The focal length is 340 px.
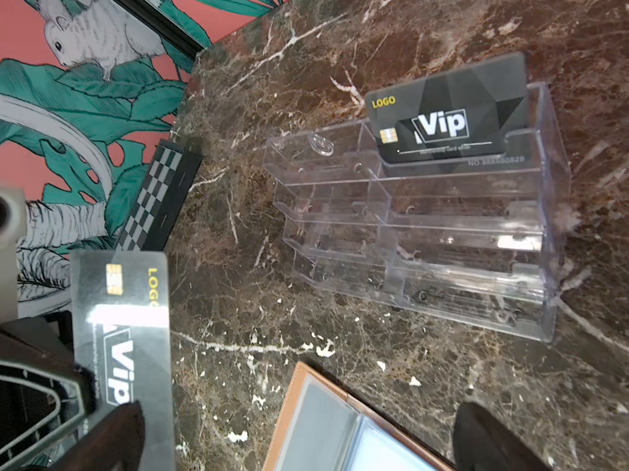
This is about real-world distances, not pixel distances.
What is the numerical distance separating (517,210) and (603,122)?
10.0cm

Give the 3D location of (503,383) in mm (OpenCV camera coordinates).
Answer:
(118, 87, 224)

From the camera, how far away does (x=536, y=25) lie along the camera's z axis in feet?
0.899

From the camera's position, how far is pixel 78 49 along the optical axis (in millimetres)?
624

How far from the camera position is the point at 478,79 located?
0.172 meters

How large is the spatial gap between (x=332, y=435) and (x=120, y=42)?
783mm

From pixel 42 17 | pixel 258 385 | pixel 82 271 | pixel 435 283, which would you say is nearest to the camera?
pixel 82 271

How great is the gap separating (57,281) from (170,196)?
1.008 feet

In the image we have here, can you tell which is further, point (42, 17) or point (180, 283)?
point (42, 17)

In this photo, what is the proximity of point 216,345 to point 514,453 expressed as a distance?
0.383 m

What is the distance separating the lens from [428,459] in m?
0.234

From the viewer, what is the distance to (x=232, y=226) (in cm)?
46.5

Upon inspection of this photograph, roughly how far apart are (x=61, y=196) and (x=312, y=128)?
536 mm

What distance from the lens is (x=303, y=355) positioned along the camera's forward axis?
12.93 inches

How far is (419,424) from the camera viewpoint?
24.8 centimetres

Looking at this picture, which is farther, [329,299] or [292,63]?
[292,63]

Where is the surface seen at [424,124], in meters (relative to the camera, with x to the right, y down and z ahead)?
(0.064, -0.061, 0.202)

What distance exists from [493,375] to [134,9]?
84.6 centimetres

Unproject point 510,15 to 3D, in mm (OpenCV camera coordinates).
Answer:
(163, -172, 290)

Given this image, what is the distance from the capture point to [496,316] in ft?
0.775

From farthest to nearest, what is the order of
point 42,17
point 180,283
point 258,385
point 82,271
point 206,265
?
point 42,17 > point 180,283 > point 206,265 > point 258,385 > point 82,271

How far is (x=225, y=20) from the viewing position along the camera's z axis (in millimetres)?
673

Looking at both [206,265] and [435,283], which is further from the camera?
[206,265]
